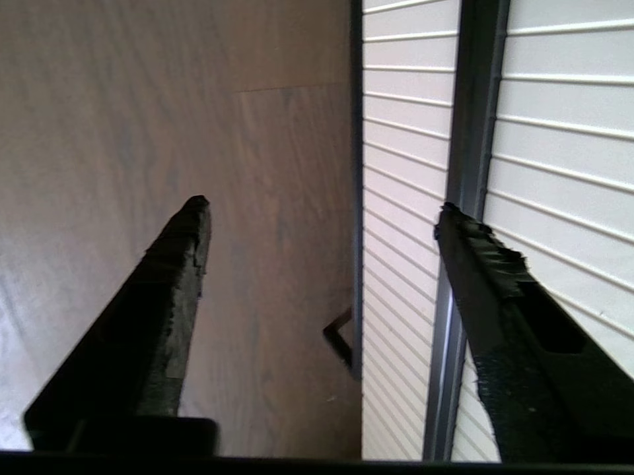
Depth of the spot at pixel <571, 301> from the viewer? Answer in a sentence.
Seen from the camera, the spot at pixel <571, 301> lies at a depth of 0.204 m.

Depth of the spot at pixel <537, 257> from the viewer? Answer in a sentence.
Seen from the camera, the spot at pixel <537, 257> lies at a depth of 0.217 m.

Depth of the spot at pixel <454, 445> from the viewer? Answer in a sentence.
Seen from the camera, the spot at pixel <454, 445> lies at a depth of 0.311 m.

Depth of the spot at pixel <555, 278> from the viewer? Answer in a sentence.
Seen from the camera, the spot at pixel <555, 278> lies at a depth of 0.210 m.

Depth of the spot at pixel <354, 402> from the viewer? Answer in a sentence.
Seen from the camera, the spot at pixel <354, 402> lies at a depth of 0.672 m.

